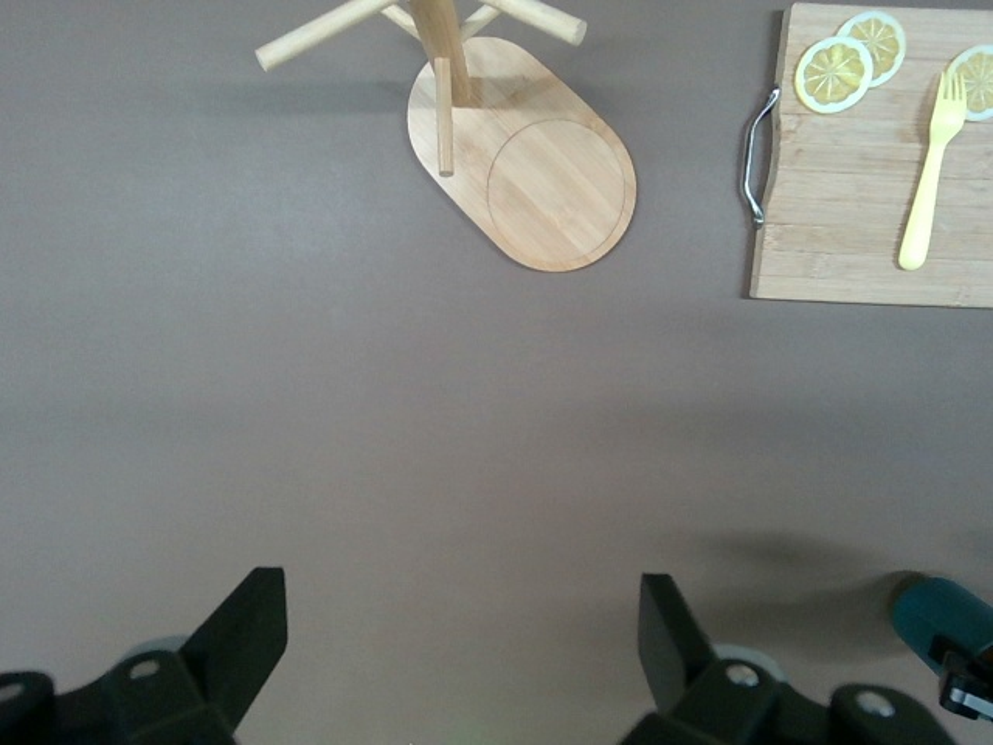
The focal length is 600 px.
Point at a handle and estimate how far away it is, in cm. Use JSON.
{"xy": [916, 244], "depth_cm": 51.8}
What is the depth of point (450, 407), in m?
0.57
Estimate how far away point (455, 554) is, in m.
0.60
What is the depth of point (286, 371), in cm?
56.2
